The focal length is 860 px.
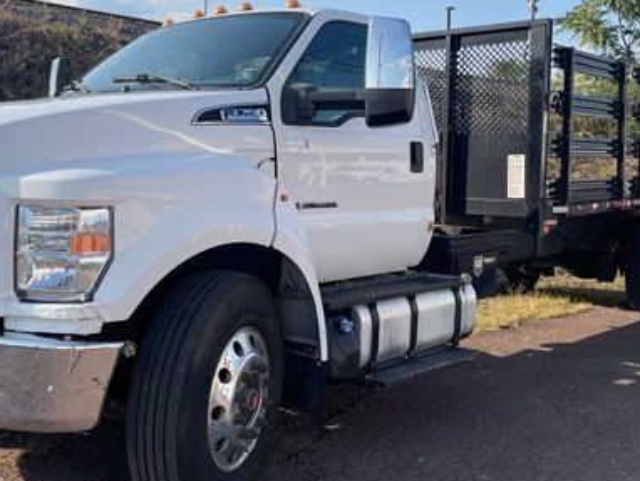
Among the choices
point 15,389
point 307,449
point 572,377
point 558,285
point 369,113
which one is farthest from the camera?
point 558,285

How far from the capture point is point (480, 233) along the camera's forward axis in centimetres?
614

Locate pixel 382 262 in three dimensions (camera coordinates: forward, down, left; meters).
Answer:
(5.17, 0.13, -0.37)

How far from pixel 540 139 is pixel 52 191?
403 centimetres

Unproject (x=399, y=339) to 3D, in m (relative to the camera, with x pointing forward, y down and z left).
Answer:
(4.86, 0.55, -0.44)

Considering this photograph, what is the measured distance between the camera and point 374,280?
5216mm

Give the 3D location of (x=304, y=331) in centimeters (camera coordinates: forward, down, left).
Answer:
(416, 44, 8)

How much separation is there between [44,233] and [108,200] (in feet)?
0.87

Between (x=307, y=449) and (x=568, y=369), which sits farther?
(x=568, y=369)

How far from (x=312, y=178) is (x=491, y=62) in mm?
2615

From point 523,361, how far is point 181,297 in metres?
4.17

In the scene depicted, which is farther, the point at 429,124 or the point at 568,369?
the point at 568,369

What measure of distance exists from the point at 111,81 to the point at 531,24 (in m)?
3.14

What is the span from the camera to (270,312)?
3879mm

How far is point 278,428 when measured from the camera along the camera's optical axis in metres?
5.07

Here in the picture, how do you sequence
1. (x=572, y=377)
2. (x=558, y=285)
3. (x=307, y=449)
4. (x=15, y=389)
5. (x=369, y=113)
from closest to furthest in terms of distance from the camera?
(x=15, y=389)
(x=369, y=113)
(x=307, y=449)
(x=572, y=377)
(x=558, y=285)

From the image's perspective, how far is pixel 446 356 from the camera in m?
5.20

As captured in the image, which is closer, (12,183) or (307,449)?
(12,183)

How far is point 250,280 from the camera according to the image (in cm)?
377

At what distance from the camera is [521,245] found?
6.51 metres

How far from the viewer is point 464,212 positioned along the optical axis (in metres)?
6.51

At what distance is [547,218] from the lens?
6.41 metres

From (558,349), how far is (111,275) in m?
5.21
